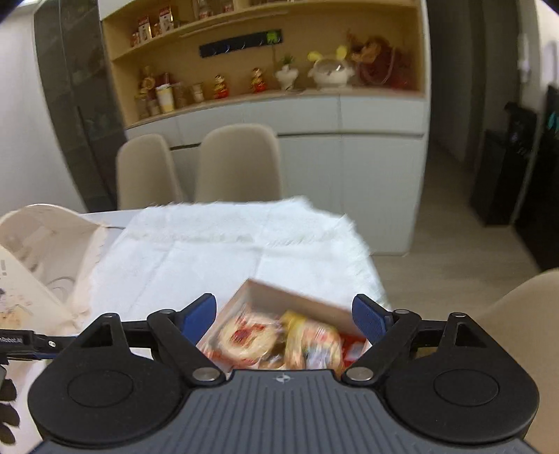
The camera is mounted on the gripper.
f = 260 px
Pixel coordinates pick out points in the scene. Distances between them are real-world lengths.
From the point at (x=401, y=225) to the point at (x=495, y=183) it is 0.9 m.
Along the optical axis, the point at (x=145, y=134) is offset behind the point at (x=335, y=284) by 0.8 m.
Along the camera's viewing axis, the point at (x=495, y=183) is 1.4 m out.
